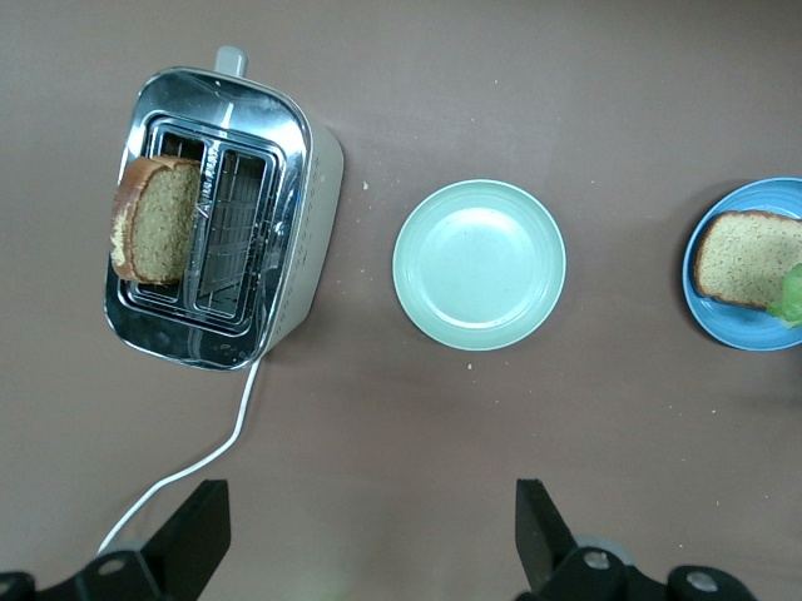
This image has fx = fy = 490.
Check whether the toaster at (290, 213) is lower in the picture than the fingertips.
No.

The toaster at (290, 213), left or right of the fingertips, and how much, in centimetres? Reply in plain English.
The TCP must translate sideways to align with the toaster, by 8.5 cm to the left.

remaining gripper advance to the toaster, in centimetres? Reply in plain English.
Along the gripper's pointing direction, the toaster lies ahead of the fingertips by 24.9 cm.

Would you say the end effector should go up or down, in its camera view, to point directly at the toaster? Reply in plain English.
To line up on the toaster, the camera view shows the gripper should go up.

